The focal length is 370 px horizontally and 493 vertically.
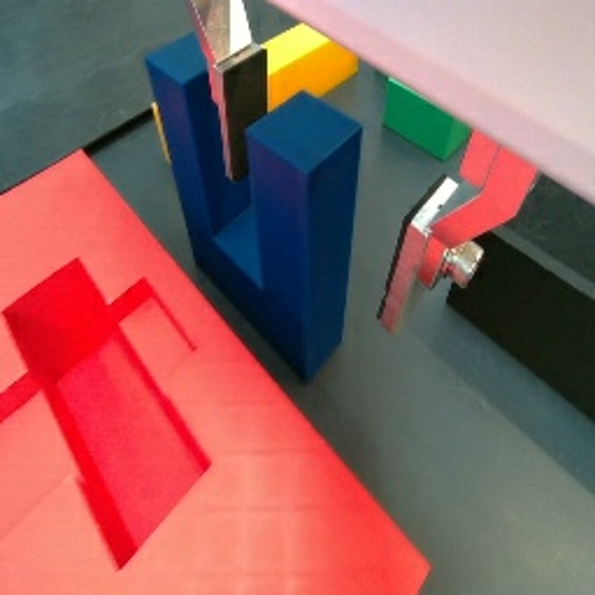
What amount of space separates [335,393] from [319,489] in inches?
3.04

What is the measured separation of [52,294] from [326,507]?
140mm

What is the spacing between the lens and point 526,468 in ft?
0.546

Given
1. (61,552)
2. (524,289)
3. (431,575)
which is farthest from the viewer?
(524,289)

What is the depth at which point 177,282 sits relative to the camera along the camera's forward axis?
15.6 centimetres

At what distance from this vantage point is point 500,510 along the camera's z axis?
15.8cm

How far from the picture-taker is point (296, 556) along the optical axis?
10.4cm

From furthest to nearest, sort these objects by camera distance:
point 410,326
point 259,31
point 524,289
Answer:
point 259,31 → point 410,326 → point 524,289

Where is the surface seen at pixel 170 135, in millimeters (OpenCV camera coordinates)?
(-59, -61, 179)

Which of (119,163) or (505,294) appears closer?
(505,294)

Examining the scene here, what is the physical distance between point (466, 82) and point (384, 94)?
30.4cm

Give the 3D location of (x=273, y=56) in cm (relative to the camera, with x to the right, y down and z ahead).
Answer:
(-1.4, -15.1, 29.9)

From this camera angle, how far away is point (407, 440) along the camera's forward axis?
0.573ft

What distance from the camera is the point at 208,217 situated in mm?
191

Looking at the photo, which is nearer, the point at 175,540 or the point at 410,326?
the point at 175,540

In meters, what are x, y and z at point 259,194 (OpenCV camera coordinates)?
(-0.012, -0.030, 0.140)

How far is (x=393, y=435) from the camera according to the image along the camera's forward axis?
0.577 feet

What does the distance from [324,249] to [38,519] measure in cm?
11.6

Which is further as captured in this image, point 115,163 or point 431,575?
point 115,163

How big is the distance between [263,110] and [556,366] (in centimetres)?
16.9

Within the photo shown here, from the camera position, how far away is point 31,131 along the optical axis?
27.5 centimetres

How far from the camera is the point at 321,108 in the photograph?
0.464 ft

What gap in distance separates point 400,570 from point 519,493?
0.094m
